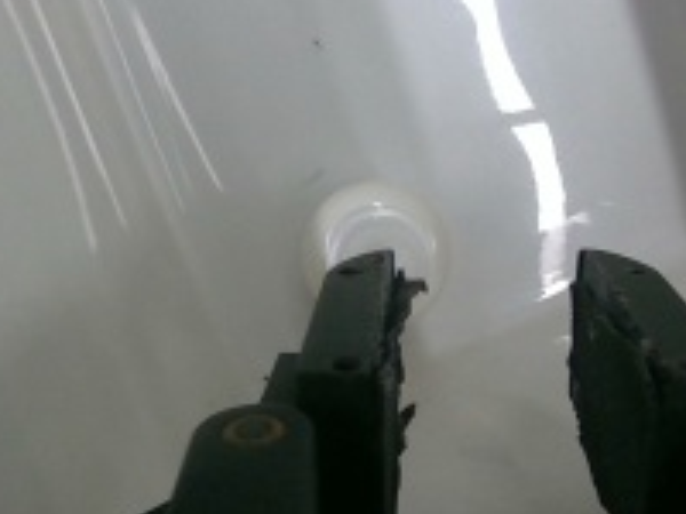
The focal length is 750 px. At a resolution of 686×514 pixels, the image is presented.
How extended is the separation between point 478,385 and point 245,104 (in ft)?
0.319

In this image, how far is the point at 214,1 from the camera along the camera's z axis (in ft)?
0.642

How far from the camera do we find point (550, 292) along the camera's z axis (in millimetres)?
200

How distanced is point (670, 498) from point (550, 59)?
0.146 meters

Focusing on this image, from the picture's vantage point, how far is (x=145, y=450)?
0.208m

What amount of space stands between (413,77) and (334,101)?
0.022 m

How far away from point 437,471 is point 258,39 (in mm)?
123

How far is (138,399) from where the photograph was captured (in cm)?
20.6

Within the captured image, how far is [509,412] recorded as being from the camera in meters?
0.200

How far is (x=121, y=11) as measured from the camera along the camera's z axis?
196 mm

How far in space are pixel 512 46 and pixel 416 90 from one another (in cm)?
2.8

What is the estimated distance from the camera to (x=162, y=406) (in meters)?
0.206

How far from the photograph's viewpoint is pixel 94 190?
200 millimetres

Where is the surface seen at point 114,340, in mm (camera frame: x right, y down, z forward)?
(-60, 22, 205)

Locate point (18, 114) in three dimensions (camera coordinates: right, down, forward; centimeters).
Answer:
(-8.1, -3.6, 19.8)

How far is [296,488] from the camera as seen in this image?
0.063 metres

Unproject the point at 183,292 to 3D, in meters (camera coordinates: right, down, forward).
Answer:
(-0.041, 0.010, 0.203)

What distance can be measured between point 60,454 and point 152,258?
59mm
